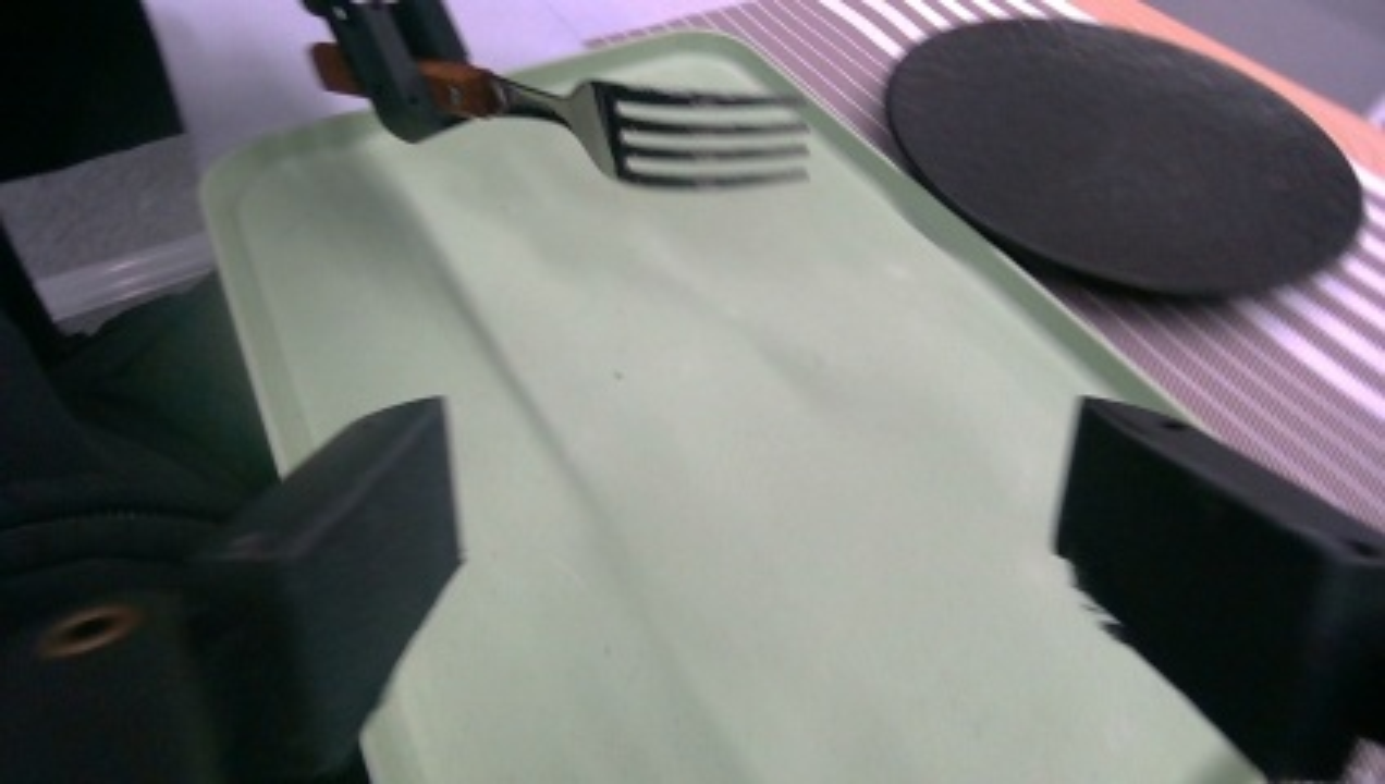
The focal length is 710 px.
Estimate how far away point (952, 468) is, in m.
0.236
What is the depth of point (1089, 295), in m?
0.287
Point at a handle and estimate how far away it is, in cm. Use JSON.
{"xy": [465, 96], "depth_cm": 21.6}
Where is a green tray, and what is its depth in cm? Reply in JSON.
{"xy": [762, 377], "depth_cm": 25.5}
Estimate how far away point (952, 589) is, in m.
0.211
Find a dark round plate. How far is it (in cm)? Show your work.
Pixel: (1131, 168)
Edges: (885, 102), (1359, 214)
Apparent span = sqrt((1359 - 885)^2 + (214 - 102)^2) = 487 px
Actual span ≈ 20.5 cm
Depth = focal length * actual span / apparent span = 710 * 20.5 / 487 = 29.9 cm
